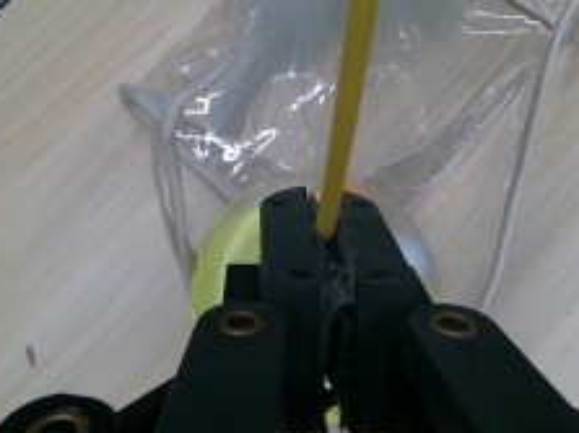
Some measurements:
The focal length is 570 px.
what's the real distance point <120, 198> to point <564, 237>
Answer in mm. Return JSON.
Answer: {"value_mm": 301}
distance camera point <170, 89>
Answer in mm. Return JSON.
Answer: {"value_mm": 409}
Can you measure point <170, 89> to point <260, 29>? Answer in mm. Return JSON.
Answer: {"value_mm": 80}
Calculate the distance from point <546, 128> to point <170, 133>. Answer in mm. Return JSON.
Answer: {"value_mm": 261}
What is the distance between the camera and point <260, 29>? Answer in mm. Return JSON.
Answer: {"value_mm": 414}
